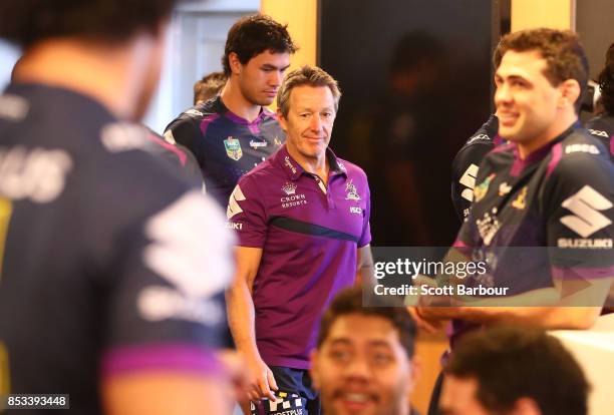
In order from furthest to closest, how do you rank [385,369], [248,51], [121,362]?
1. [248,51]
2. [385,369]
3. [121,362]

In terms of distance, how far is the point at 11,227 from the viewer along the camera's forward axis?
5.44 feet

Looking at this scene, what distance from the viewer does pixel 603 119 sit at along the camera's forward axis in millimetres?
7453

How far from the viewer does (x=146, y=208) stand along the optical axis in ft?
5.28

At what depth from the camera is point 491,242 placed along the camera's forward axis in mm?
5040

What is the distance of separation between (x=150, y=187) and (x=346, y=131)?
7954mm

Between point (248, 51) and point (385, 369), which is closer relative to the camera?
point (385, 369)

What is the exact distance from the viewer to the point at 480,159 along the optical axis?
7659mm

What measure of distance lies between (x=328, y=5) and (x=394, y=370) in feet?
16.6

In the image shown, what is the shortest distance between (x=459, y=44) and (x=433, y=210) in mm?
802

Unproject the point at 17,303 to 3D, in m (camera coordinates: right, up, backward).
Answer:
(-0.24, -0.08, -1.63)

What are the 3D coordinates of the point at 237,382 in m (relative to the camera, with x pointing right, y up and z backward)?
(-0.06, -0.16, -1.84)

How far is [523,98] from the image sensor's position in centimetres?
506

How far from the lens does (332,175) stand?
24.7ft

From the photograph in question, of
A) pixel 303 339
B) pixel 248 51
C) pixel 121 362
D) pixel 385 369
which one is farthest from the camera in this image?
pixel 248 51

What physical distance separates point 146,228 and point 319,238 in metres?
5.63

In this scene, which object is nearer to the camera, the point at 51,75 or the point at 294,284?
the point at 51,75

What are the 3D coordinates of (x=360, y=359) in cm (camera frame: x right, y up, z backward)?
(13, -36, -474)

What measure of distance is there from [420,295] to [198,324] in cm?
372

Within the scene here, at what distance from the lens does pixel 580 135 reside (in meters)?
4.98

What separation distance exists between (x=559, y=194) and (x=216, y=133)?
395 centimetres

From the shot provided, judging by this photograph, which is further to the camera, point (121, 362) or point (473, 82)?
point (473, 82)

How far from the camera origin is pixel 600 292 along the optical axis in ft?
16.3
